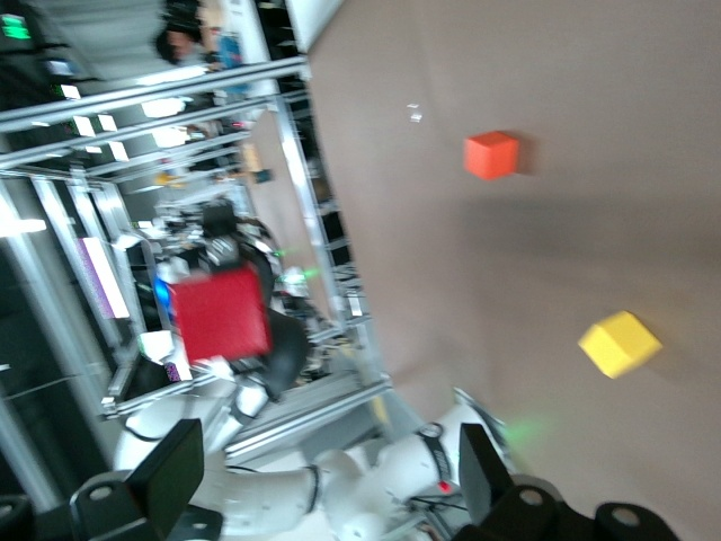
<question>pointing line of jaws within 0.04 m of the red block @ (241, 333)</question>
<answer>No.</answer>
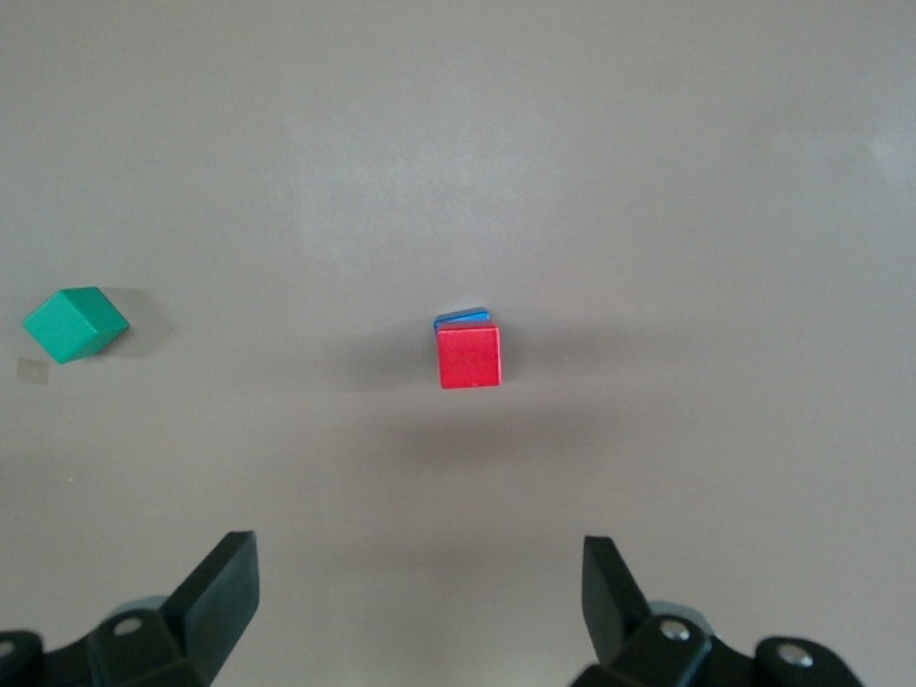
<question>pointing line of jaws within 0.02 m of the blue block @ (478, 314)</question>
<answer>No.</answer>
